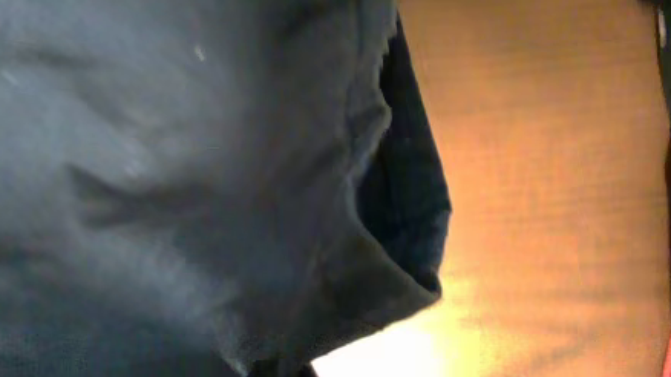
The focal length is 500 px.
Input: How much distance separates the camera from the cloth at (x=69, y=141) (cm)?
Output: Around 17.0 centimetres
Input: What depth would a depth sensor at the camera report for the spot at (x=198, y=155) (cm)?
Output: Around 17.5 centimetres
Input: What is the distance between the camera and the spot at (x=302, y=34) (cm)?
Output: Around 16.9 centimetres
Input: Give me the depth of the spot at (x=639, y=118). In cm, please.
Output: Around 18.5 centimetres
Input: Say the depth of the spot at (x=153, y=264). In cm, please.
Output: Around 18.1 centimetres
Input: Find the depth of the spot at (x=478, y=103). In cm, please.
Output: Around 17.8 centimetres
